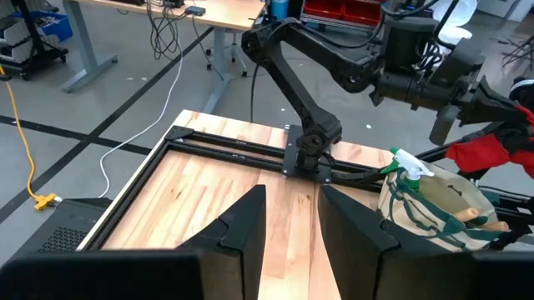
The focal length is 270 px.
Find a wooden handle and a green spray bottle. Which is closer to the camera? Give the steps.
Wooden handle: pixel (465, 215), depth ≈ 44.9 cm
Green spray bottle: pixel (405, 161), depth ≈ 54.4 cm
Comparison: 44.9 < 54.4
Closer to the camera: wooden handle
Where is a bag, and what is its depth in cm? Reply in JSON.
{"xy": [421, 211], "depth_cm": 50.8}
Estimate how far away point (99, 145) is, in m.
1.85
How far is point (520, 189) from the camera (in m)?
2.09
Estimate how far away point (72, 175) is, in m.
1.64
